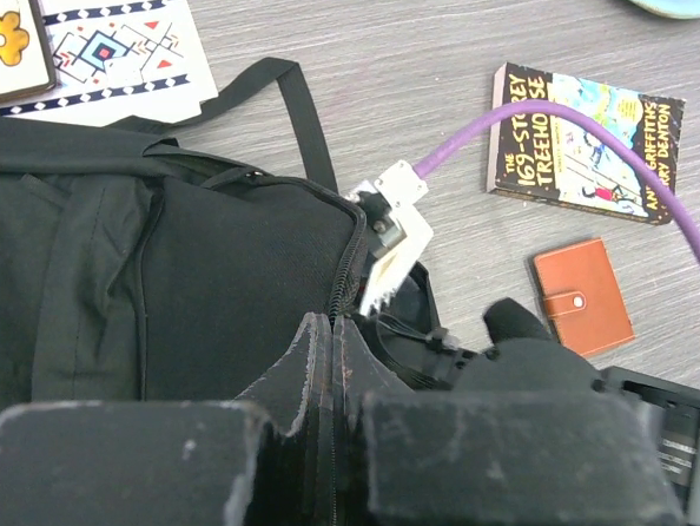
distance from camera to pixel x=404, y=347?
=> Depth: 24.2 cm.
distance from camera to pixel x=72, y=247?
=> Depth: 31.8 cm.
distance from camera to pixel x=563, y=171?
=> Depth: 45.3 cm.
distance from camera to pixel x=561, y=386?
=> Depth: 15.3 cm.
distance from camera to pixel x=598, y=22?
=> Depth: 51.3 cm.
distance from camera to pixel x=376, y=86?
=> Depth: 45.0 cm.
